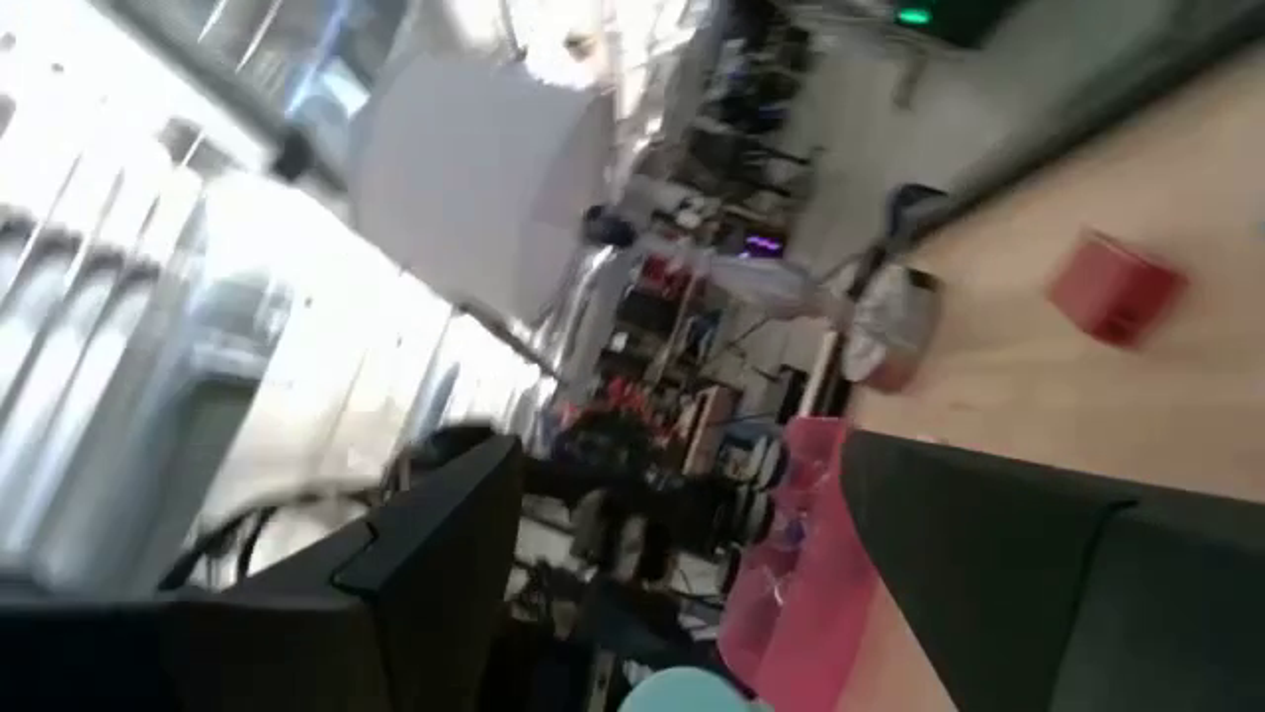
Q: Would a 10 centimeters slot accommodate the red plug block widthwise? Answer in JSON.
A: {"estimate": true}
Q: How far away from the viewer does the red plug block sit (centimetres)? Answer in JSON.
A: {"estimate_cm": 32.5}
